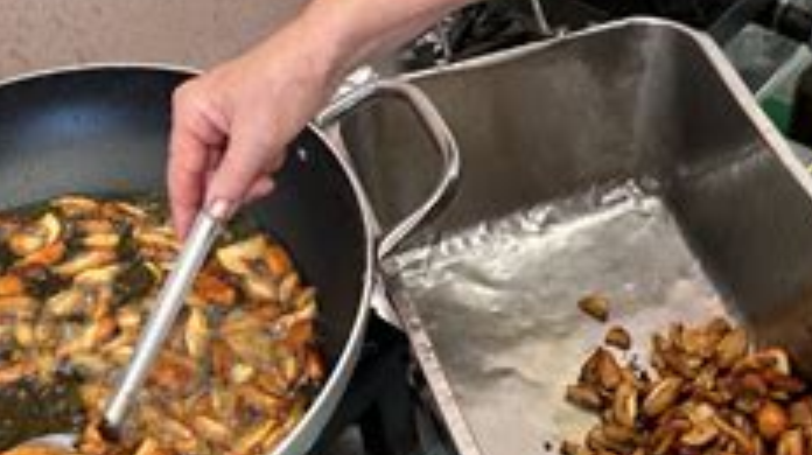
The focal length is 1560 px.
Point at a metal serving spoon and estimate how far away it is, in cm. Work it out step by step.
Position in the image: (152, 330)
Opposite edges: (71, 446), (215, 218)
Size in the image = sqrt((215 - 71)^2 + (446 - 218)^2) = 270 px
True size: about 15.7 cm
Depth = focal length * true size / size in the image = 1560 * 15.7 / 270 = 90.7 cm
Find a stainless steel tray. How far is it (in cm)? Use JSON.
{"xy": [663, 253], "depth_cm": 119.9}
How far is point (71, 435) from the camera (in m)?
0.952
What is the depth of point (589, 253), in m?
1.205
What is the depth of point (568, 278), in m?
1.191
